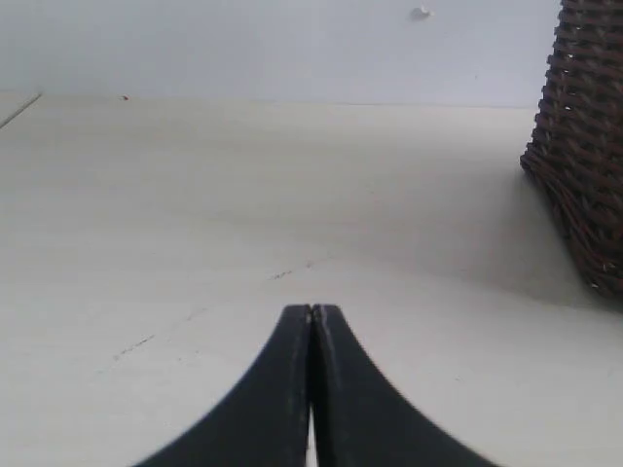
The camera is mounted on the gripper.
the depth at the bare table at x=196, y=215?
Maybe 446 millimeters.
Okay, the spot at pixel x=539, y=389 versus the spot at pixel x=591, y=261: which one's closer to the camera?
the spot at pixel x=539, y=389
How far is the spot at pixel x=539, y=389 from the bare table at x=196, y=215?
Roughly 307 millimeters.
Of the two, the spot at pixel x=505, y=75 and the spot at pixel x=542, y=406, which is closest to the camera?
The spot at pixel x=542, y=406, I think.
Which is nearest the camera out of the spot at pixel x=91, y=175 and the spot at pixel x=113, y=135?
The spot at pixel x=91, y=175 is nearer the lens.
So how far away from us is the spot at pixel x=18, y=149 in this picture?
Somewhere near 543 millimeters.
